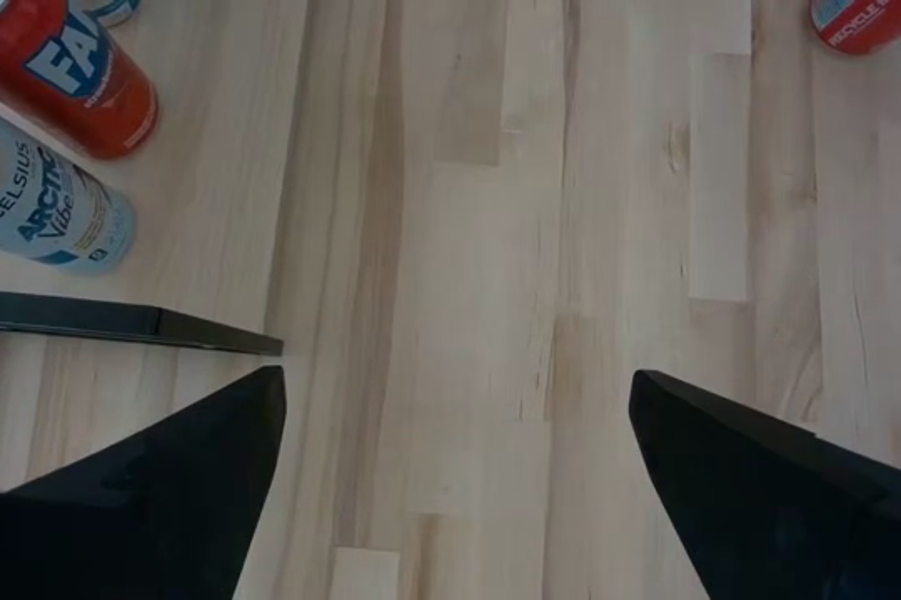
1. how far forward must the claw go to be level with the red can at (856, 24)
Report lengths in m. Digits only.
0.321
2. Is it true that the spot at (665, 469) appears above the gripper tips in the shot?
no
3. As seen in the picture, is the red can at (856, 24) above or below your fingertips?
above
